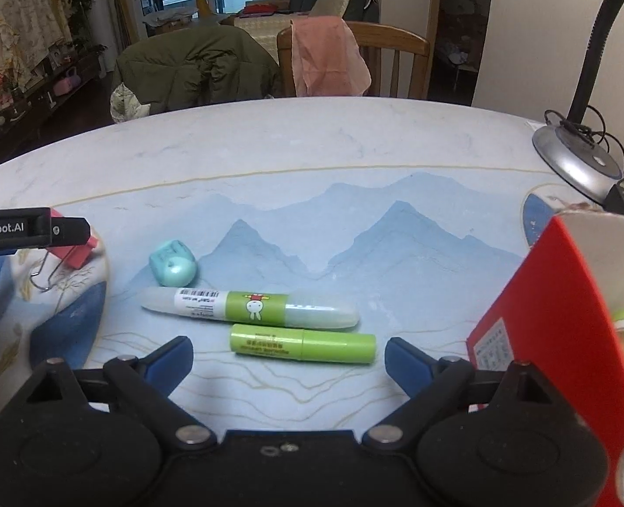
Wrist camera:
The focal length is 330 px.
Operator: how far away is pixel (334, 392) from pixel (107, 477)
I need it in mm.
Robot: 146
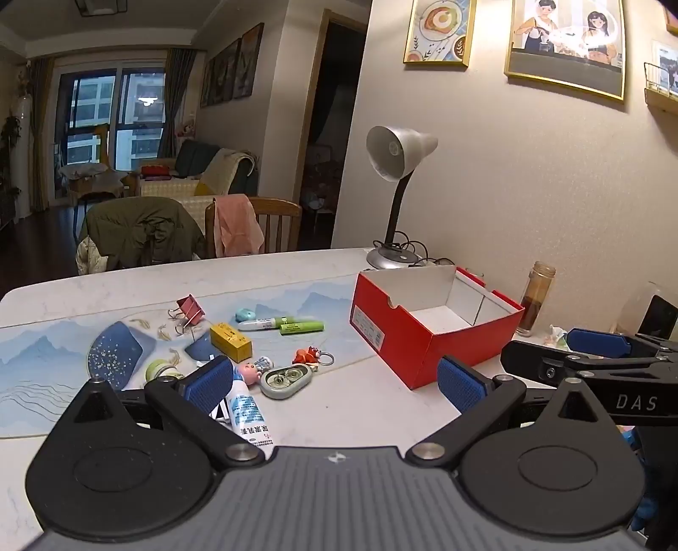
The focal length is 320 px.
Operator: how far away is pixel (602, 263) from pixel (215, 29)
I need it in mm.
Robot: 4182
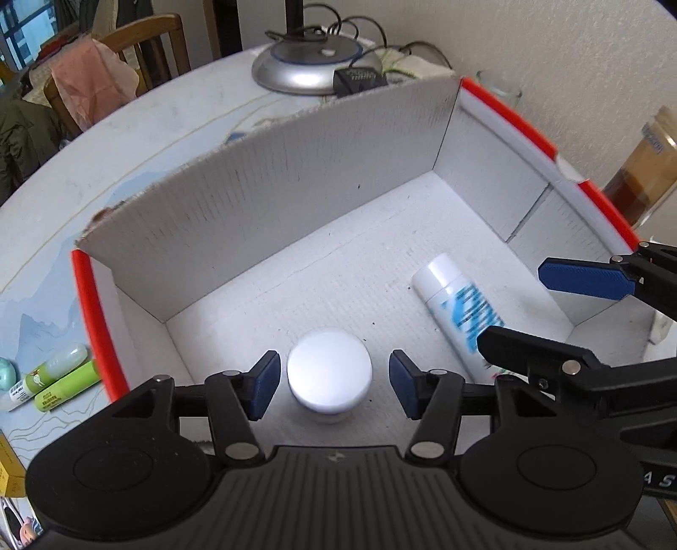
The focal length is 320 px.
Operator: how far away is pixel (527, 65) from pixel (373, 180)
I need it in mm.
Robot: 362
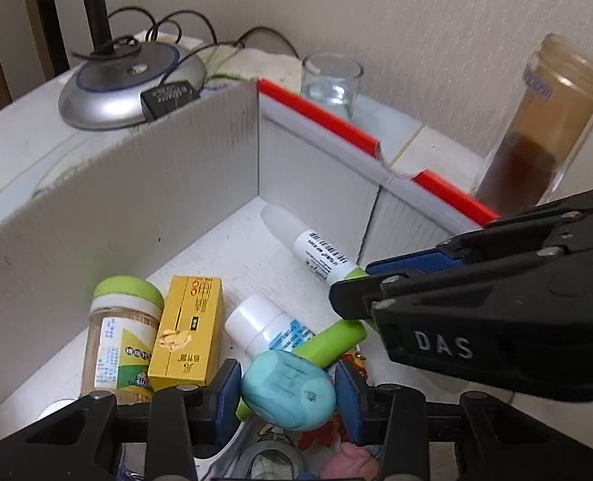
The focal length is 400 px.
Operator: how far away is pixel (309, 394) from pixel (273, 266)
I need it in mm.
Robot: 156
